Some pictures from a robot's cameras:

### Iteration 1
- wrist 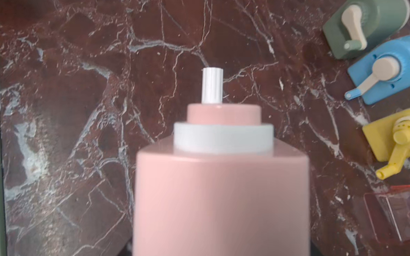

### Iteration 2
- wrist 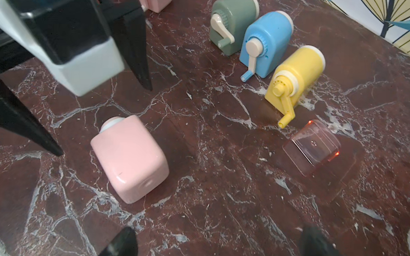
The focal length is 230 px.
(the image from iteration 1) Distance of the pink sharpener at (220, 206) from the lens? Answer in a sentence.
The pink sharpener at (220, 206) sits about 0.066 m away.

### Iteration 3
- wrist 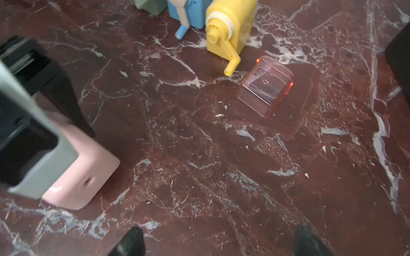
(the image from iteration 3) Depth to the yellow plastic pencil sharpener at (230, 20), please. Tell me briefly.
0.255 m from the camera.
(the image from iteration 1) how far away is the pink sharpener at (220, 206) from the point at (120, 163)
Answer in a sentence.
I get 0.186 m.
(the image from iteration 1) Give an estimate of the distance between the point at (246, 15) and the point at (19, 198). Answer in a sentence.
It's about 0.315 m.
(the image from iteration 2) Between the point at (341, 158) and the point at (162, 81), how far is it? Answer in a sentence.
They're about 0.292 m apart.
